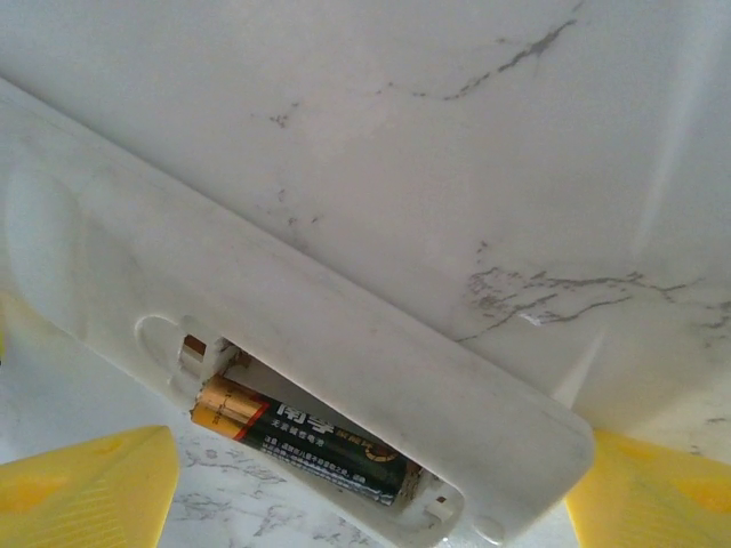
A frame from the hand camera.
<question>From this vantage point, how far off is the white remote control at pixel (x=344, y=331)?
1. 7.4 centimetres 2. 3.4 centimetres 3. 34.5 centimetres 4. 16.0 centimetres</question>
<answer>1</answer>
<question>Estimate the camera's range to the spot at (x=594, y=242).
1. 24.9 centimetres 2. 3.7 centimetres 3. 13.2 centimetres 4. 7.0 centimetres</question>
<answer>4</answer>
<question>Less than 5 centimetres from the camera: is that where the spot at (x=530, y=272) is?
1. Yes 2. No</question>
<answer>2</answer>
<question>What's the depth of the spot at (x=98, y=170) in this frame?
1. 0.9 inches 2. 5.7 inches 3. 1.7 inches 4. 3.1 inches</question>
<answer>4</answer>
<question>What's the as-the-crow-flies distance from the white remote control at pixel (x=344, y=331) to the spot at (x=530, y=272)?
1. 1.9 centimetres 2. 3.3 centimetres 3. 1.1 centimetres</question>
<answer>2</answer>
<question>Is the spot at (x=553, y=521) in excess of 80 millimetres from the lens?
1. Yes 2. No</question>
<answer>1</answer>
